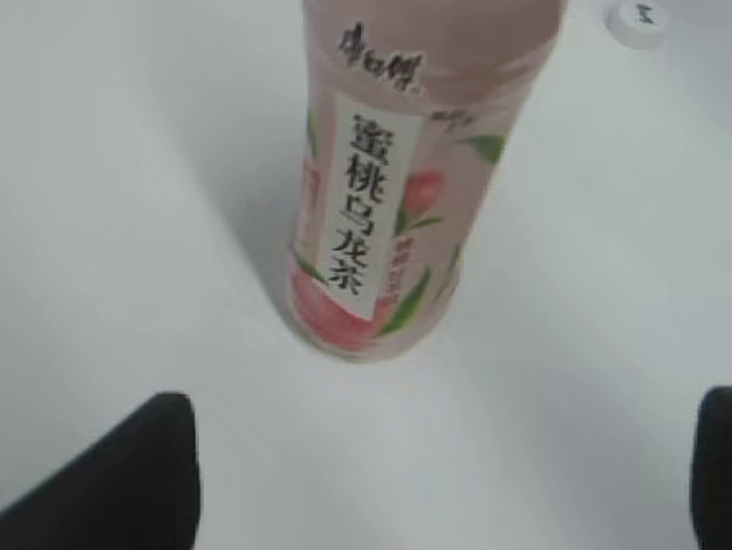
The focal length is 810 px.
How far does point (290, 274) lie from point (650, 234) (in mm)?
166

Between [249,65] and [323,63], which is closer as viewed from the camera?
[323,63]

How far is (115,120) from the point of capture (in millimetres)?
352

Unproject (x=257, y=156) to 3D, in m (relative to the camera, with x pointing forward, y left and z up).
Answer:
(0.350, 0.046, 0.051)

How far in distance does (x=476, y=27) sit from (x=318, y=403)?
0.167 metres

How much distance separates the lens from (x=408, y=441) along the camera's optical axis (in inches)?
11.54

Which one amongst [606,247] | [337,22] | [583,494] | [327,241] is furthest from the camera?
[606,247]

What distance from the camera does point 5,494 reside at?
273 millimetres

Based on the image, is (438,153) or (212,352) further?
(212,352)

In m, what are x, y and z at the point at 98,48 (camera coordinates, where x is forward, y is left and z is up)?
(0.372, 0.120, 0.102)

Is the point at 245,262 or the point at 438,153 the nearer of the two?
the point at 438,153

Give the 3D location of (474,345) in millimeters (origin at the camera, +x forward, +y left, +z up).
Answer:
(314, -42, -27)

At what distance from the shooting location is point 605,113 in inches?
15.23

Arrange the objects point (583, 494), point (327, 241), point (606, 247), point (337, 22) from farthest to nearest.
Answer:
point (606, 247) > point (583, 494) > point (327, 241) > point (337, 22)

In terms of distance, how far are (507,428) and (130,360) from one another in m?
0.137

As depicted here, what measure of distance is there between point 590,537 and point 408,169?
0.505 feet

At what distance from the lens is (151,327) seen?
0.306 m

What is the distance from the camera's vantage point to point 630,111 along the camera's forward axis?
39.0 cm

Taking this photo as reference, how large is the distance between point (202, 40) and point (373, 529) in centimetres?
23.3

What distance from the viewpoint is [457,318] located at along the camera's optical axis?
1.047 ft

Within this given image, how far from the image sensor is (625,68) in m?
0.405

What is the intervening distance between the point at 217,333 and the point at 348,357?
49 millimetres

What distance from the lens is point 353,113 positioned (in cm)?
19.5
